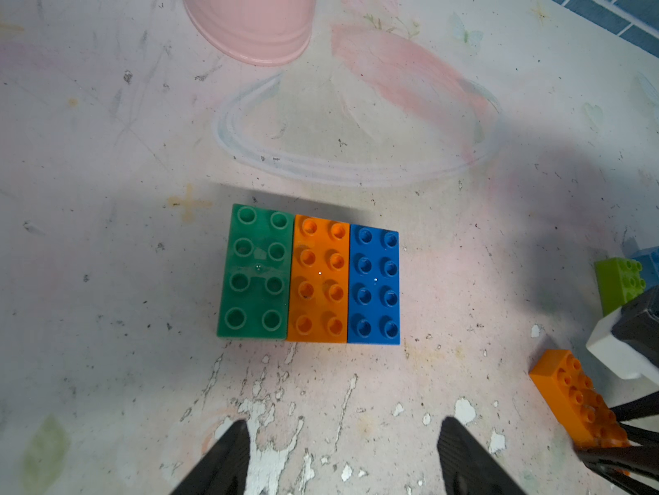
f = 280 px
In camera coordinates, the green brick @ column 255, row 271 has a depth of 14 cm.
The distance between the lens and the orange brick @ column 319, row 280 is 15 cm.
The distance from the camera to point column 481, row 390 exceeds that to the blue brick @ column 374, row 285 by 4 cm.
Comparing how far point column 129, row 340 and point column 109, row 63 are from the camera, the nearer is point column 129, row 340.
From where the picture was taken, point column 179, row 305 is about 16 cm away.
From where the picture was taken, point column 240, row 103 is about 21 cm away.
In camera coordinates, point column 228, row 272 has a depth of 14 cm.
